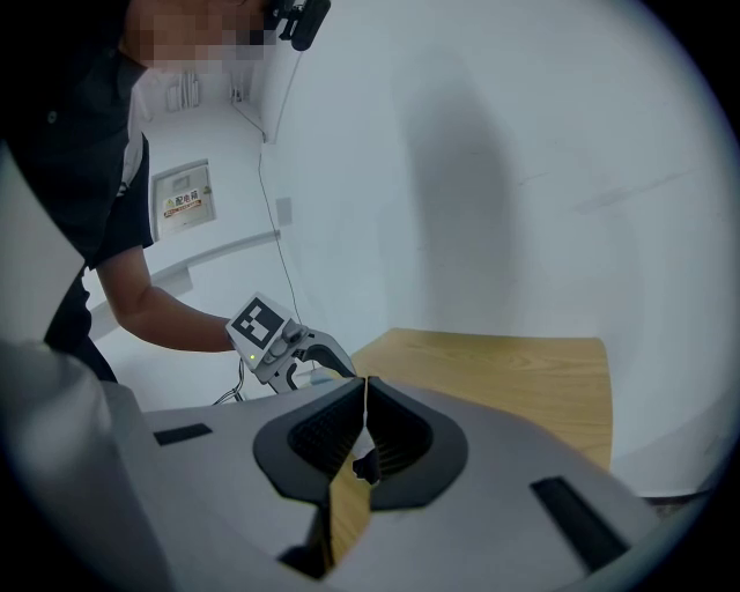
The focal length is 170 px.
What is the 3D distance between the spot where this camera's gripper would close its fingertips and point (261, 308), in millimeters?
183

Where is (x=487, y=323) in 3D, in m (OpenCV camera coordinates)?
(0.277, 0.069, 0.368)

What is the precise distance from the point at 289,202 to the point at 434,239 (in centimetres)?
105.4

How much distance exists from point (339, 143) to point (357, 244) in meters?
0.38

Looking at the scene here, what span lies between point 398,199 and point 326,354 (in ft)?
1.36

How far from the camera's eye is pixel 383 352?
0.52 metres

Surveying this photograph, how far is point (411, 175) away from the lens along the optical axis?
376 millimetres

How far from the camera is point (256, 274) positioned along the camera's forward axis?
40.64 inches

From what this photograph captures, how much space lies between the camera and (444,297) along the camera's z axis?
0.44 metres

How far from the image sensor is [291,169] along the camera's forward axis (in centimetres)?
84.8

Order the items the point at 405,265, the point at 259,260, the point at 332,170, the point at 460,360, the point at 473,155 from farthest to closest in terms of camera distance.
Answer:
the point at 259,260
the point at 332,170
the point at 405,265
the point at 460,360
the point at 473,155

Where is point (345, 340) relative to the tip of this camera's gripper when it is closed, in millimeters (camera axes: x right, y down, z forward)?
(-148, 231, 932)

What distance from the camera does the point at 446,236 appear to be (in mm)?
373

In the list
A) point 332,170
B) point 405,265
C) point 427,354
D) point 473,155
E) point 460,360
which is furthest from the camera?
point 332,170

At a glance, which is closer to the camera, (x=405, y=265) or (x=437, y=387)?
(x=437, y=387)

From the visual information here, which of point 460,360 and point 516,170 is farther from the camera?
point 460,360

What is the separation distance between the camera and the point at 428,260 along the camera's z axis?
17.24 inches

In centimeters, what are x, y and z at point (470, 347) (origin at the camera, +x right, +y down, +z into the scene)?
(23.3, 12.5, 36.8)

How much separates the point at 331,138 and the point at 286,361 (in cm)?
74.5

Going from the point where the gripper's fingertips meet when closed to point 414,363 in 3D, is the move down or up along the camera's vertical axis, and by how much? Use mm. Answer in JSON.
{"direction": "down", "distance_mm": 116}

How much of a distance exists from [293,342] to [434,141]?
47.9 cm

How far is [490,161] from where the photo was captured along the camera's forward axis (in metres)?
0.24

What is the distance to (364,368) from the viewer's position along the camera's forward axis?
0.46 m

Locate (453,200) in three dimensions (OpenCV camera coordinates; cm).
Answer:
(17.7, -19.9, 32.7)

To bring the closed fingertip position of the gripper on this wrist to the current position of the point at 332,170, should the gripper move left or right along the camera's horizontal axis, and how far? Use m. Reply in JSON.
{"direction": "left", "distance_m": 0.142}

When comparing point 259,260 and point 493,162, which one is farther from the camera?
point 259,260

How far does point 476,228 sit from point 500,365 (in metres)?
0.28
